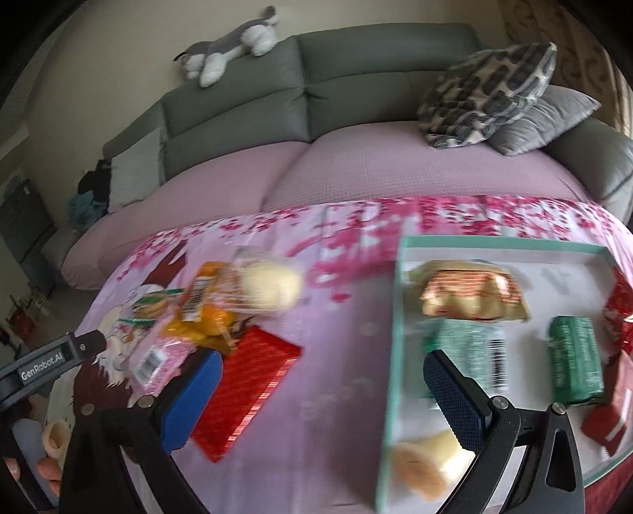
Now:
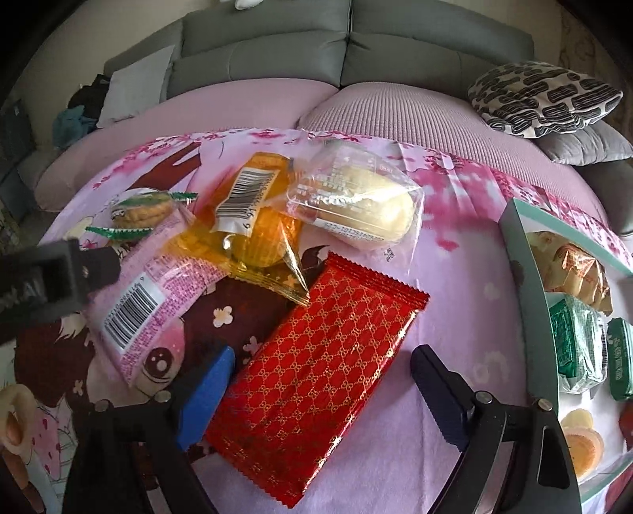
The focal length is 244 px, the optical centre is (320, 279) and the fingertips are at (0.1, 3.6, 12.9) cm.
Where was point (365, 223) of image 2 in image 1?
[255, 305]
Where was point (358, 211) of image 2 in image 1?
[249, 300]
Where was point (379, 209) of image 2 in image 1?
[261, 295]
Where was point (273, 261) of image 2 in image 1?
[219, 333]
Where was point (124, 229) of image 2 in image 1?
[141, 319]
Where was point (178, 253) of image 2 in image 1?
[170, 332]
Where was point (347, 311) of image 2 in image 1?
[250, 359]
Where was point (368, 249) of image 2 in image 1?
[273, 316]
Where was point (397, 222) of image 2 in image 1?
[278, 298]
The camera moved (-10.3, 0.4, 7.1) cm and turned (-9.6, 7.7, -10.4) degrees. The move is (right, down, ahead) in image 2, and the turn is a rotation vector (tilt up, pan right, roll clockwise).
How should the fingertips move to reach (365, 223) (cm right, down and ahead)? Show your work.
Match in image 1: (255, 305)
Lens distortion: small
Without the rotation = (255, 305) rotated by (9.6, -7.7, 10.4) degrees = (218, 249)
Shift in x = 218 - 365 = -147 px
Pixels from centre = 218 - 320 = -102 px
Depth = (focal length * move right - pixels from centre * move ahead) / shift = (244 * (-10.3) - (-102) * 7.1) / (-147) = (-2513.2 - (-724.2)) / (-147) = -1789 / (-147) = 12.2 cm
Right of the camera = (x - centre x) * depth / focal length = (365 - 320) * 12.2 / 244 = 2.2 cm
Down from the camera = (y - centre y) * depth / focal length = (223 - 279) * 12.2 / 244 = -2.8 cm
From the fingertips = (right, down, depth) - fingertips = (2.2, -2.8, 12.2) - (0.1, 3.6, 12.9) = (2.1, -6.4, -0.7) cm
Between the fingers? no
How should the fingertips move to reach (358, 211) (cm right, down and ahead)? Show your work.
Match in image 1: (249, 300)
Lens distortion: small
Without the rotation = (249, 300) rotated by (9.6, -7.7, 10.4) degrees = (212, 242)
Shift in x = 212 - 358 = -146 px
Pixels from centre = 212 - 320 = -108 px
Depth = (focal length * move right - pixels from centre * move ahead) / shift = (244 * (-10.3) - (-108) * 7.1) / (-146) = (-2513.2 - (-766.8)) / (-146) = -1746.4 / (-146) = 12.0 cm
Right of the camera = (x - centre x) * depth / focal length = (358 - 320) * 12.0 / 244 = 1.9 cm
Down from the camera = (y - centre y) * depth / focal length = (211 - 279) * 12.0 / 244 = -3.3 cm
From the fingertips = (right, down, depth) - fingertips = (1.9, -3.3, 12.0) - (0.1, 3.6, 12.9) = (1.8, -6.9, -0.9) cm
Between the fingers? no
